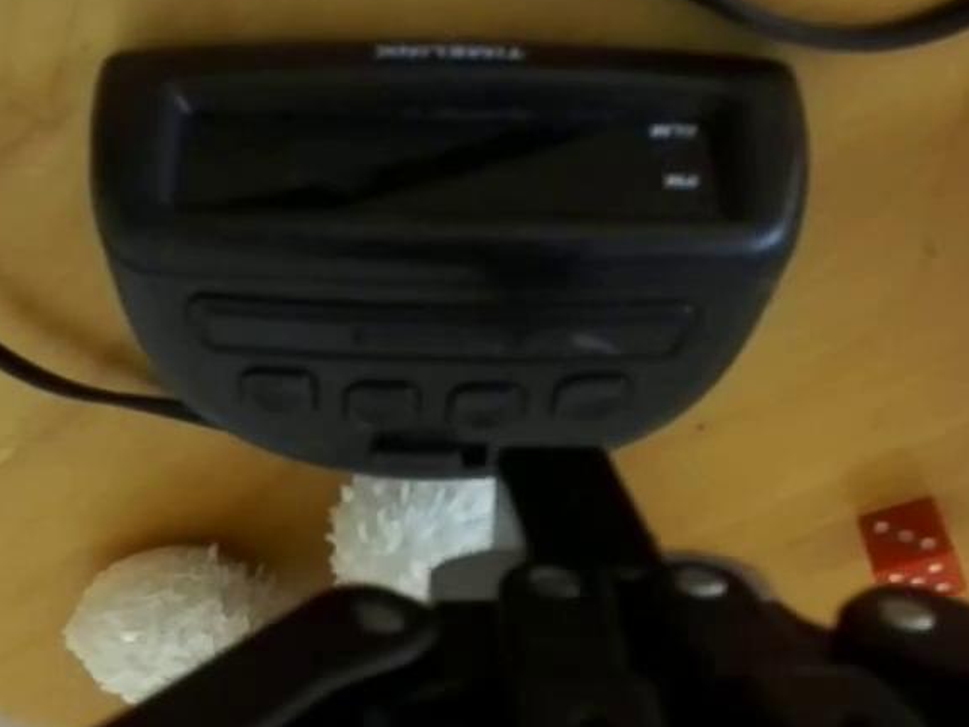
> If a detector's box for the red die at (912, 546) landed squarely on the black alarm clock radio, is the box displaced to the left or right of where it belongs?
left
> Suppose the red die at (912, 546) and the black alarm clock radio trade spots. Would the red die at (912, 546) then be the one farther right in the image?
no
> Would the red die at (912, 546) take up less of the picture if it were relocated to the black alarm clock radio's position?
no
